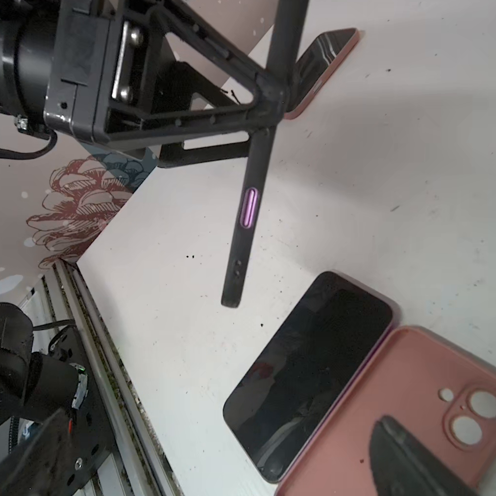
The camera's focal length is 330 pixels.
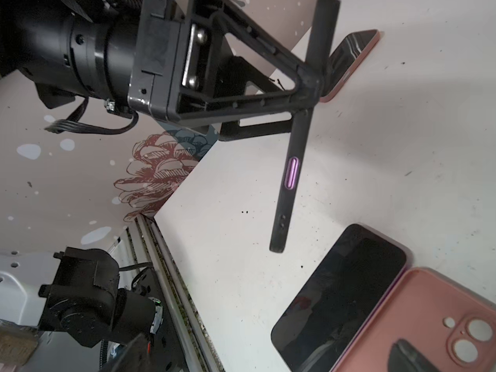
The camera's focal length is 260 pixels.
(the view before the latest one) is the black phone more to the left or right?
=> right
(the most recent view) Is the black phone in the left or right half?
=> right
